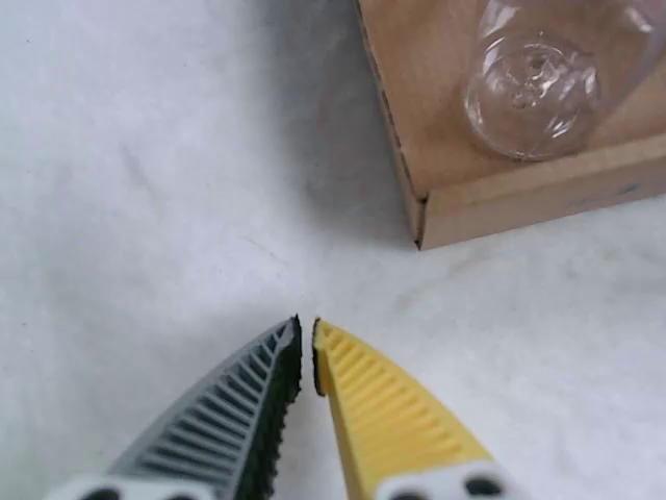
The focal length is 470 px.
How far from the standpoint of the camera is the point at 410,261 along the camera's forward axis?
0.17 meters

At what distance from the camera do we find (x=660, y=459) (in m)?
0.14

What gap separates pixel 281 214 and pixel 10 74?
0.14 metres

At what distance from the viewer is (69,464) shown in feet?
0.56

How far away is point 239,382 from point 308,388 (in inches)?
2.56

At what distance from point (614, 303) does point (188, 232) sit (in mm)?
152

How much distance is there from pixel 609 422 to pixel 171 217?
168 mm

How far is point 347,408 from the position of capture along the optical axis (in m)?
0.10

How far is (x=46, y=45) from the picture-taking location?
0.22 meters

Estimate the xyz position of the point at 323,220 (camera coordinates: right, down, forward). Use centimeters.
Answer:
(-0.4, -1.2, 17.6)

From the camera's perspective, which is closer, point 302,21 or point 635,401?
point 635,401

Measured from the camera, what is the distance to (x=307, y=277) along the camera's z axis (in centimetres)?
17.1

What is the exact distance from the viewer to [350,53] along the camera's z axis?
19.0cm

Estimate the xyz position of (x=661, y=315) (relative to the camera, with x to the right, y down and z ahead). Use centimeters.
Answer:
(10.5, 2.0, 15.0)

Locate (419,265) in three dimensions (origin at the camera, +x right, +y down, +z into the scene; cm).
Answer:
(3.1, 0.4, 16.6)

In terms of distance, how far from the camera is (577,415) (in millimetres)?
147

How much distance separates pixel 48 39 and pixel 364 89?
0.495ft

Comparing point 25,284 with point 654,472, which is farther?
point 25,284

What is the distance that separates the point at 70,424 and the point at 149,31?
0.544 ft

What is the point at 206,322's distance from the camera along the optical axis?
0.17 metres
